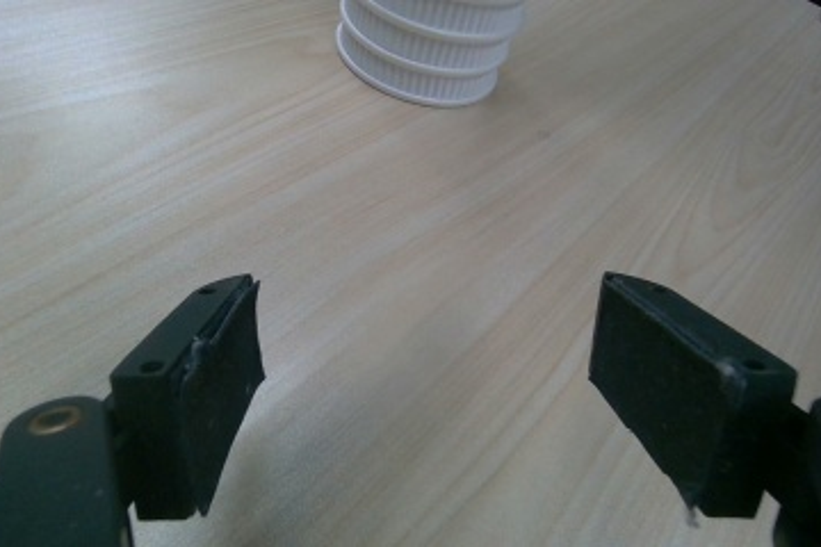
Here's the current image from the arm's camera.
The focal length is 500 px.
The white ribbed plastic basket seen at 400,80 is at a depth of 205 mm.
